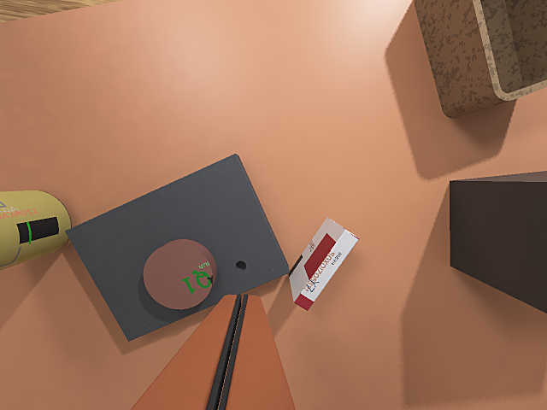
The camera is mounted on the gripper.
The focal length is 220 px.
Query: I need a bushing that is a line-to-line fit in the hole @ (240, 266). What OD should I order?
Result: 9 millimeters
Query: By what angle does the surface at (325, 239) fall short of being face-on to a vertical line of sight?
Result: 90 deg
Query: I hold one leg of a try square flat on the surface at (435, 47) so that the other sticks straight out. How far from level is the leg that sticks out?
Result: 0 deg
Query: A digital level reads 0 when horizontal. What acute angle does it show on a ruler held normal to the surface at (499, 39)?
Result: 90 deg
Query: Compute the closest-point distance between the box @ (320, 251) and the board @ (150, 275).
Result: 4 millimeters
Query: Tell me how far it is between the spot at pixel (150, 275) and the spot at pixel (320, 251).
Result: 124 millimeters
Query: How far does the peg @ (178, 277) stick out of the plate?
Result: 12 millimeters
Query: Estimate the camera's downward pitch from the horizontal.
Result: 83 deg
